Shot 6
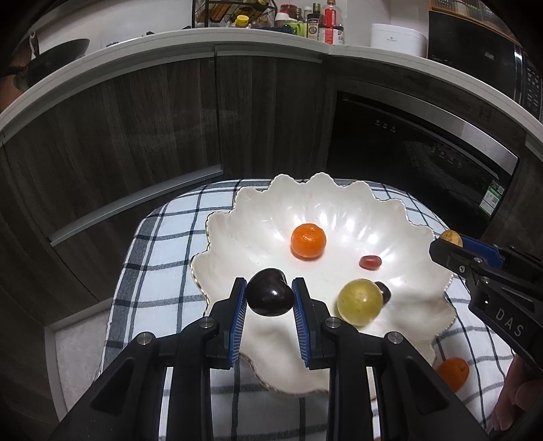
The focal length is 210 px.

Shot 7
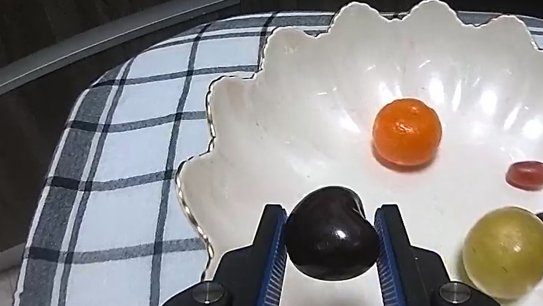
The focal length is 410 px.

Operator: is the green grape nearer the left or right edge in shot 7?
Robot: right
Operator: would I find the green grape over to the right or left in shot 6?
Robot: right
